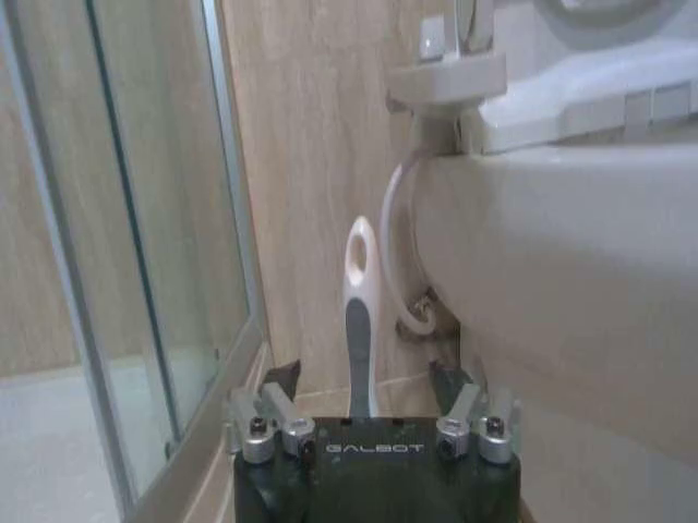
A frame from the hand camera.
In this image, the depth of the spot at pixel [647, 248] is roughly 0.254 m.
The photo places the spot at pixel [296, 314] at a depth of 0.856 m.
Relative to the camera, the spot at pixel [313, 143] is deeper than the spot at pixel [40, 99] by 0.471 m.
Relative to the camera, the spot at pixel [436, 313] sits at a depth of 0.823 m.
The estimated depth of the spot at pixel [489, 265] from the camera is 0.420 m.
